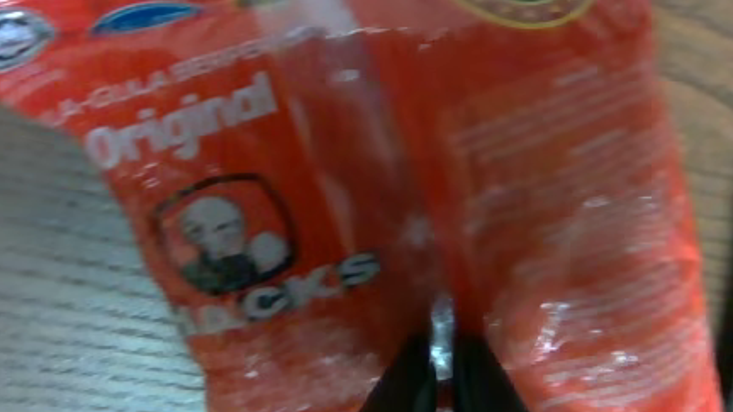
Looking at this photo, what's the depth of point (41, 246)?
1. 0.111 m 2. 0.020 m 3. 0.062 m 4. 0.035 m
1.

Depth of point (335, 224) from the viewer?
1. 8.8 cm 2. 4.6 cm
1.

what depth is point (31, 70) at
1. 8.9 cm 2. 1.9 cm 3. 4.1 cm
1.

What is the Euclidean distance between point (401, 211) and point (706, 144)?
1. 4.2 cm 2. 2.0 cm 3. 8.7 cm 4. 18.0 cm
3.

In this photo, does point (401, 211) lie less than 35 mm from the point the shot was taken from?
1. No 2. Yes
1.

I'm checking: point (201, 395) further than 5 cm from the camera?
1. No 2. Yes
2.

